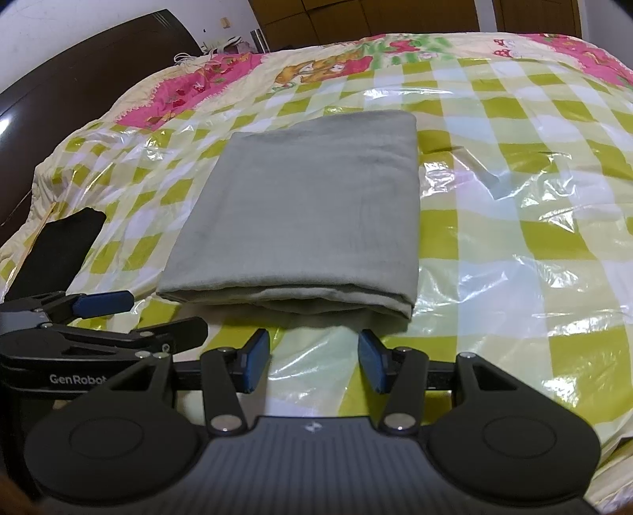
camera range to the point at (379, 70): 47.4 cm
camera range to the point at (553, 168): 19.1 cm
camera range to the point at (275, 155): 27.5 cm
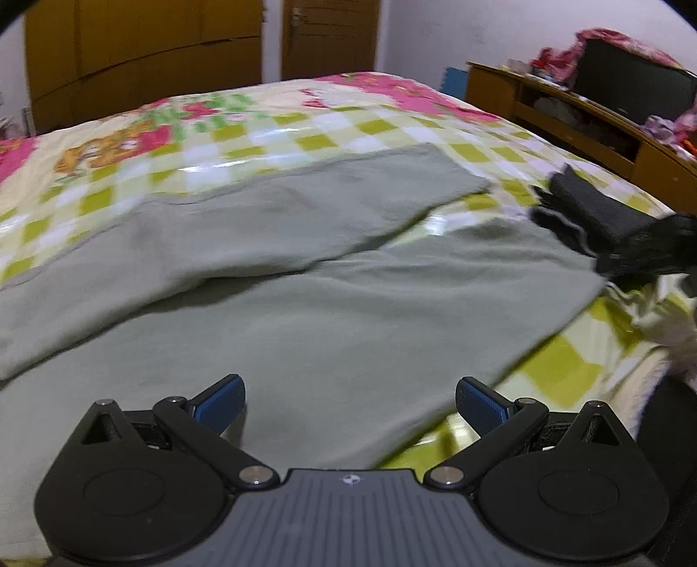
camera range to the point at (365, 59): 236.0 cm
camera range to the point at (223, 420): 11.5 cm
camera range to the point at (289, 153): 44.2 cm
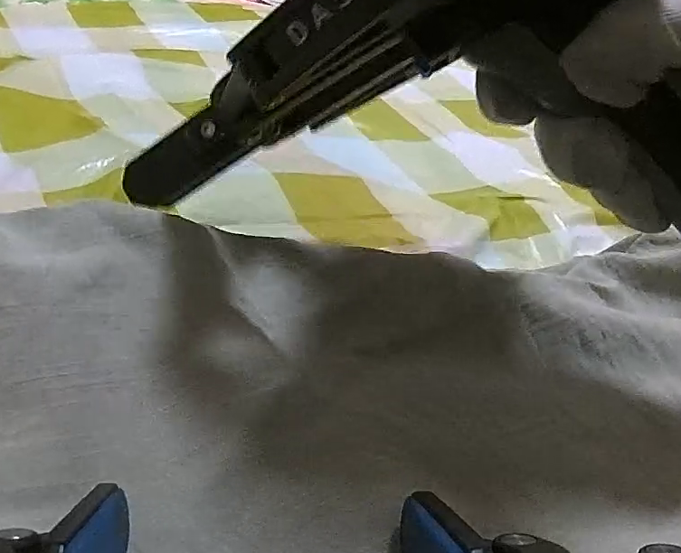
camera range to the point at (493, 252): 33.6 cm
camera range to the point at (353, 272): 23.4 cm
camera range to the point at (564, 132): 18.8 cm
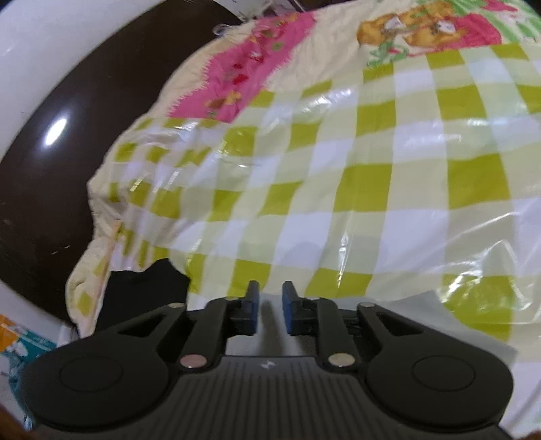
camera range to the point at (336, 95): 33.0 cm
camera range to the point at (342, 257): 20.1 cm
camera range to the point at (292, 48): 60.8 cm
